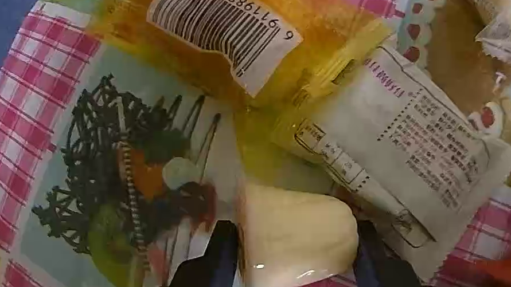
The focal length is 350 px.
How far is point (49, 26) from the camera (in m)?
0.141
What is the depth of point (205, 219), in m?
0.125
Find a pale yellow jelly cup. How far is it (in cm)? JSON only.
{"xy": [298, 239], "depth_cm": 10.1}
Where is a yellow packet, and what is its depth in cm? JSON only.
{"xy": [234, 28], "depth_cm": 12.6}
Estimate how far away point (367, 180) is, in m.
0.118
